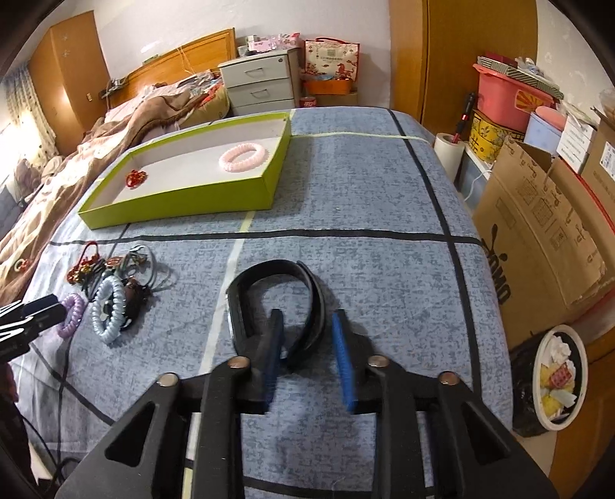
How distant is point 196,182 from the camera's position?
232 mm

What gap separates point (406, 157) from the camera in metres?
0.220

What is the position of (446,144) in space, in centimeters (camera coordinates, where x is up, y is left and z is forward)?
(45.7, -56.4, 75.0)

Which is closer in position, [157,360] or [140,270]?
[157,360]

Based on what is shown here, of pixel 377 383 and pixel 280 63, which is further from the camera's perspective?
pixel 280 63

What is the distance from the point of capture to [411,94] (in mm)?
817

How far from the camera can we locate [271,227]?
17.7 cm

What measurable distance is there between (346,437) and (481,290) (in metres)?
0.123

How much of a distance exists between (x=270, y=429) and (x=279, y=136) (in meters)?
0.299

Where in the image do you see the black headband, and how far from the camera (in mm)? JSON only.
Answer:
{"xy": [275, 299], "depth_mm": 141}

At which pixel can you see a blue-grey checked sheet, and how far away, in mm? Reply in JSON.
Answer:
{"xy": [364, 200], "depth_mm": 184}

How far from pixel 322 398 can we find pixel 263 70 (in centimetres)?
138.5

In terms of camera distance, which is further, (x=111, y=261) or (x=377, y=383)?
(x=111, y=261)

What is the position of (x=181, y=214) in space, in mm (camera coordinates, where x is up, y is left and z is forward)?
(40, 115, 196)

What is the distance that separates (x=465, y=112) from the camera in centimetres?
66.0

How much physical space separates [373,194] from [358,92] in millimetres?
1673

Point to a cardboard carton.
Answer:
(545,227)

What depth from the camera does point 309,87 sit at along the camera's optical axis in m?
1.205

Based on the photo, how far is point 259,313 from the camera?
13.6 centimetres

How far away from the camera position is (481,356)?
0.100 metres
